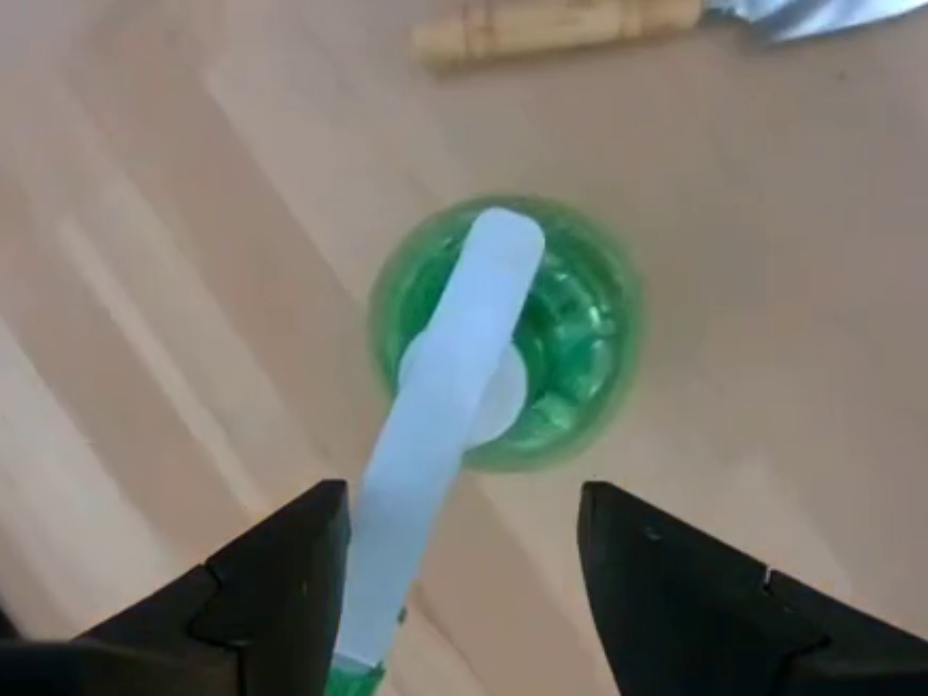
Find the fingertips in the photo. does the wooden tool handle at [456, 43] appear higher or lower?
higher
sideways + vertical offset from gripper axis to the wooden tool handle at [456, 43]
10 mm to the right and 87 mm up
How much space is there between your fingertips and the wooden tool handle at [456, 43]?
191 mm
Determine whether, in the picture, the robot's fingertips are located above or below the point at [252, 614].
above
